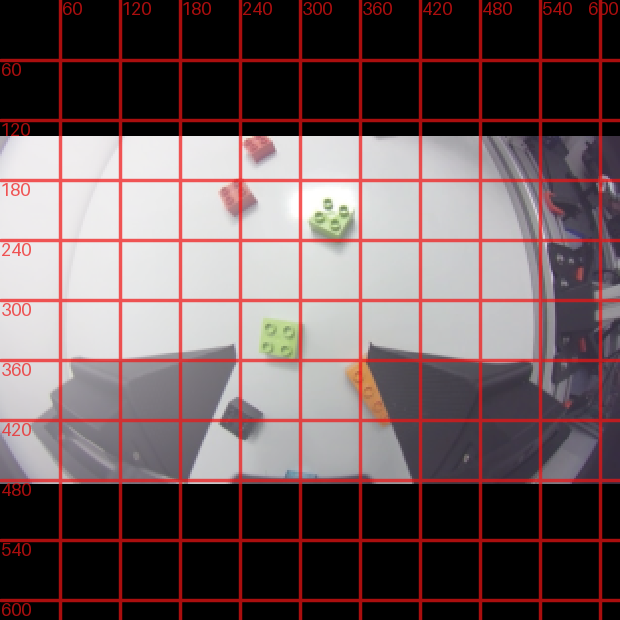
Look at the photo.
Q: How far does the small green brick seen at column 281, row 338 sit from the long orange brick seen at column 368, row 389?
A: 84 mm
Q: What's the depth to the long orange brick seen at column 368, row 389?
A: 159 mm
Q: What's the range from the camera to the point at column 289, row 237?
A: 212 mm
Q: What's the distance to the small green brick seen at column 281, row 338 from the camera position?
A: 179 mm
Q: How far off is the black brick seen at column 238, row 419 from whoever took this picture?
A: 175 mm
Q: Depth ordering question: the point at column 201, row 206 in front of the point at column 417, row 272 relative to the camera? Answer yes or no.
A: No
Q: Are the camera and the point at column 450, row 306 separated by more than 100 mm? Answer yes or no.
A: Yes
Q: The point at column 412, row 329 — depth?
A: 178 mm
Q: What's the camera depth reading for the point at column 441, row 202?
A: 188 mm
